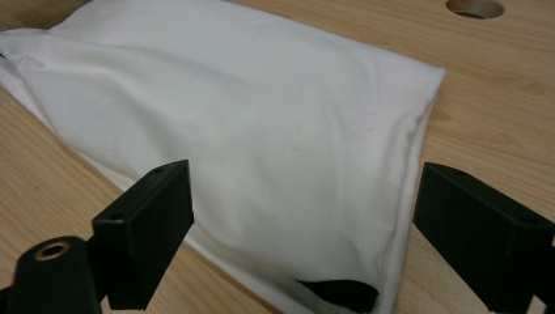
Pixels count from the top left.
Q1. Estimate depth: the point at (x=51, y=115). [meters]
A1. 0.189m.

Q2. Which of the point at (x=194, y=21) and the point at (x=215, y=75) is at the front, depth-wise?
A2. The point at (x=215, y=75).

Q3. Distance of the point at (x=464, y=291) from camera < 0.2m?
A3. Yes.

